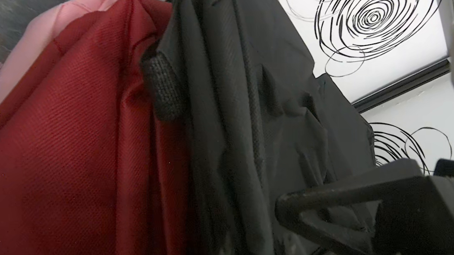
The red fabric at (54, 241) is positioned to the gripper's left.
